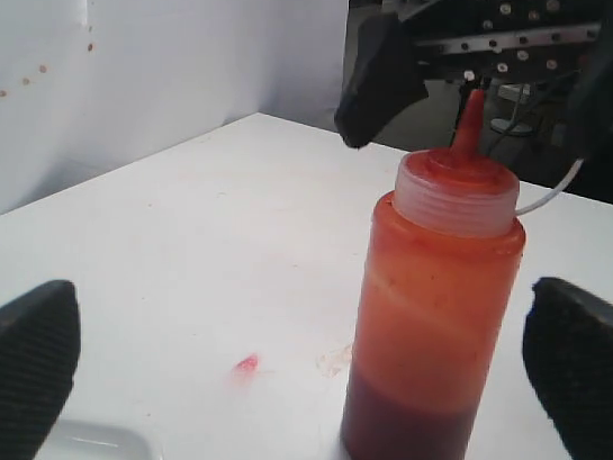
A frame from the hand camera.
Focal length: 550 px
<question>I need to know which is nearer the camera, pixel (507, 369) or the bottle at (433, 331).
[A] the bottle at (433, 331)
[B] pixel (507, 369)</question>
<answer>A</answer>
